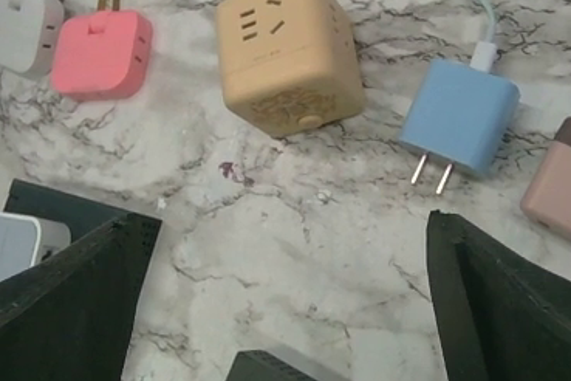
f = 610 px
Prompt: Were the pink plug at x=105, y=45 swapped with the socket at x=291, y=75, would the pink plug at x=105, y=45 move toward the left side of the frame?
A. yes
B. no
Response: B

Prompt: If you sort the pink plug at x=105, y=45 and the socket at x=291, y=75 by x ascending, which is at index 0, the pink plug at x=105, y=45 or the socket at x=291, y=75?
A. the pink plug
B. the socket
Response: A

